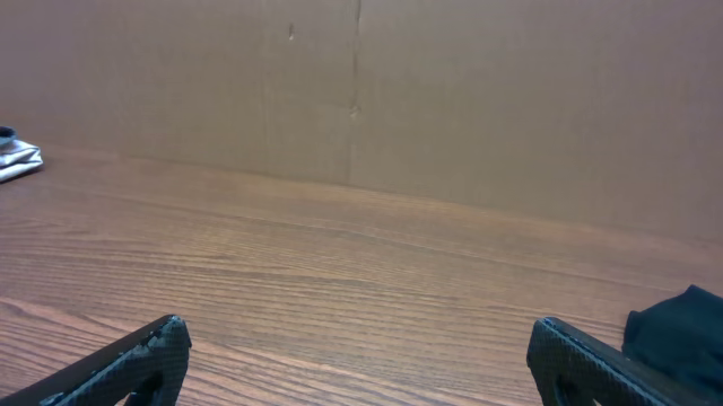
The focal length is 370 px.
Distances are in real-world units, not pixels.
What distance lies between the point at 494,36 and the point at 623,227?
1.226ft

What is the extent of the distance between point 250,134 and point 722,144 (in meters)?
0.720

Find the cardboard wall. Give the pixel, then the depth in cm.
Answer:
[362, 91], 57.3 cm

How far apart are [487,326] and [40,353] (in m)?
0.389

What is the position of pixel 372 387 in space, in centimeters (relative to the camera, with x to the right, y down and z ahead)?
(1.1, 14.8, 28.9)

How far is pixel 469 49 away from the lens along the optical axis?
0.520 m

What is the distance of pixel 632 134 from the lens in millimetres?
535

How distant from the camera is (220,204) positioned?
543 mm

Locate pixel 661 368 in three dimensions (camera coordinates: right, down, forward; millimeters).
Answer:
(258, 142, 309)

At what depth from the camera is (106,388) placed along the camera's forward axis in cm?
6.6

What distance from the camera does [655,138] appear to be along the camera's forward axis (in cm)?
53.2

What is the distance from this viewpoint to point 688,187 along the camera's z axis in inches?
21.96

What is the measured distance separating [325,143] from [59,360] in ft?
1.450

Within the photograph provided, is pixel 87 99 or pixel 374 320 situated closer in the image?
pixel 374 320

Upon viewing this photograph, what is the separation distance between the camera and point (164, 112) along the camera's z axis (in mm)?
640

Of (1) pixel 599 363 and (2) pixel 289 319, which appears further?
(2) pixel 289 319

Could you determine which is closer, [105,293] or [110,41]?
[105,293]

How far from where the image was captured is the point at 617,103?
1.703 feet
